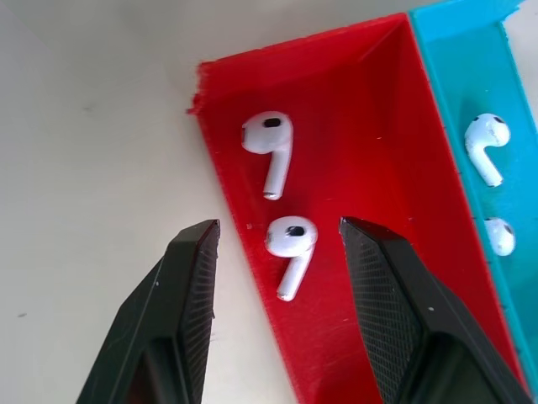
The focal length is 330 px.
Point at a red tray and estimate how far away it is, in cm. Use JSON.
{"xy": [372, 157], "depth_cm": 15.2}
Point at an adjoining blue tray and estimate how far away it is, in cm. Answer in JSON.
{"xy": [462, 39], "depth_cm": 15.6}
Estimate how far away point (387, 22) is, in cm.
11.2
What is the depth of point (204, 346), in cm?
7.7
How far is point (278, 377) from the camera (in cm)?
14.2
